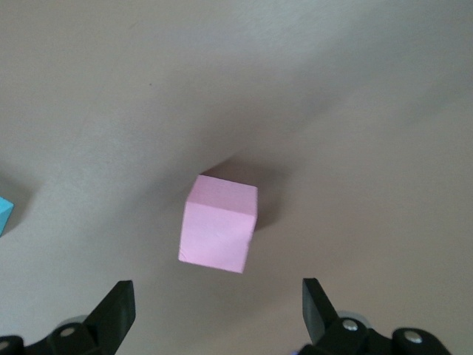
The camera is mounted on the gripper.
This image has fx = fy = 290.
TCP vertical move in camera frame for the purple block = up
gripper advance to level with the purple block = 67 mm
